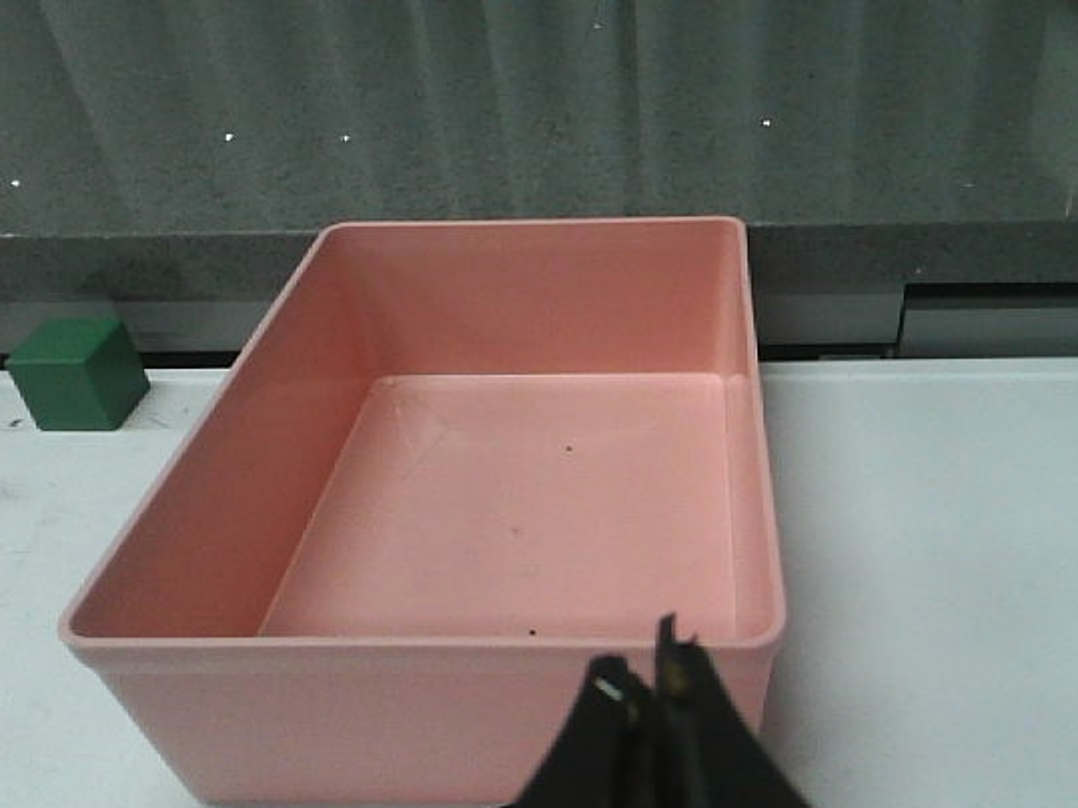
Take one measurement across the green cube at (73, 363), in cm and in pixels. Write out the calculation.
Actual span ≈ 7.2 cm
Opposite edges: (52, 321), (107, 430)
Span in pixels = √((107 − 52)² + (430 − 321)²) = 122 px
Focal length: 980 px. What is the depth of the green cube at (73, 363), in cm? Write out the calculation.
Distance = focal length × actual span ÷ span in pixels = 980 × 7.2 ÷ 122 = 57.8 cm
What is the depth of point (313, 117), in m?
0.734
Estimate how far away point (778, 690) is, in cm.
41.8
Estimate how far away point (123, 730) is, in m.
0.416
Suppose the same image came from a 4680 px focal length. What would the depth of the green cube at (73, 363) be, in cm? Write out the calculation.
Distance = focal length × actual span ÷ span in pixels = 4680 × 7.2 ÷ 122 = 276.2 cm
